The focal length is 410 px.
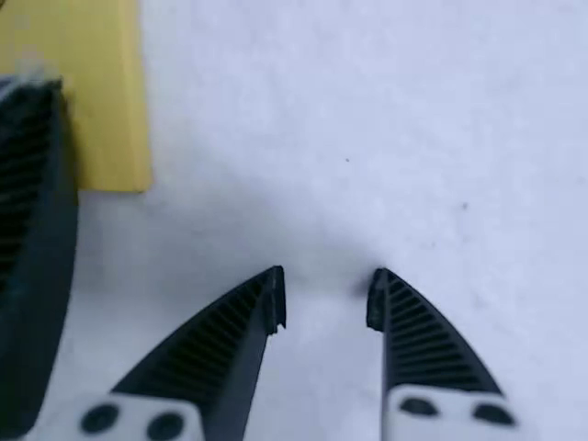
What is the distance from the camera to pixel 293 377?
0.155 metres

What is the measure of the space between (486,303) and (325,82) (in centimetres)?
9.3

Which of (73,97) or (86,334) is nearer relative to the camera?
(73,97)

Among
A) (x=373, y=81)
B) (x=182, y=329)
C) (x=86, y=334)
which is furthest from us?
(x=86, y=334)

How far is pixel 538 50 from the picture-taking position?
0.118 meters

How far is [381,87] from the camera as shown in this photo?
0.403 ft

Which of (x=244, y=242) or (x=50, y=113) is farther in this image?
(x=244, y=242)

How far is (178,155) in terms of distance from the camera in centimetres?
13.1

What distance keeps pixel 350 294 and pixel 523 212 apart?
62mm

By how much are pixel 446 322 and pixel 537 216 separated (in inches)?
2.21

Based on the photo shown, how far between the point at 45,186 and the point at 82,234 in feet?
0.141

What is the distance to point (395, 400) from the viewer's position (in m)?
0.078

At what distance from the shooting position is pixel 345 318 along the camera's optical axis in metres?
0.149

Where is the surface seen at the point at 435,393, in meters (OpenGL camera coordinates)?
(0.025, -0.033, -0.080)

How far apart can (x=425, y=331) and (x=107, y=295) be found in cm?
11.1

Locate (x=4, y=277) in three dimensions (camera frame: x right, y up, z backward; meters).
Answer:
(-0.066, -0.012, -0.091)

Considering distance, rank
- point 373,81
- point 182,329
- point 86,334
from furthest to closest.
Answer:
point 86,334
point 373,81
point 182,329

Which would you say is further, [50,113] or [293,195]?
[293,195]

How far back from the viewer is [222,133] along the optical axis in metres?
0.128

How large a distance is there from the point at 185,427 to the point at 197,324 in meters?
0.030

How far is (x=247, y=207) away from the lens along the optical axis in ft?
0.445

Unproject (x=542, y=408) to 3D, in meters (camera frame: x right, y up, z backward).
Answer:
(0.091, -0.071, -0.157)

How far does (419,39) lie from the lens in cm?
11.8
